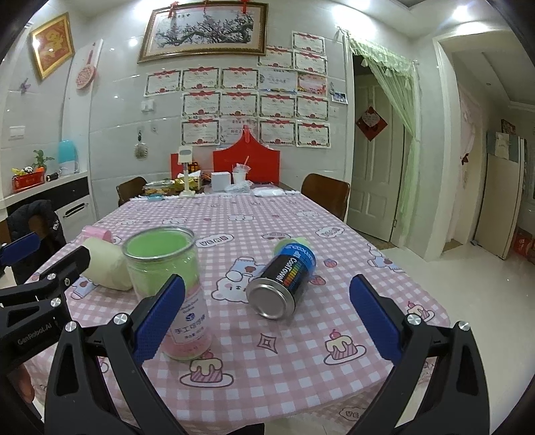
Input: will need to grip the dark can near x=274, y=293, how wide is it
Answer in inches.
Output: I'd put it at 2.3 in.
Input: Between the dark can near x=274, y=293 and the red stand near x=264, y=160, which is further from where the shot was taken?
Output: The red stand is further.
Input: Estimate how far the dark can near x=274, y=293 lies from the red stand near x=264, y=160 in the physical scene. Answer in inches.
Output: roughly 43.3 in
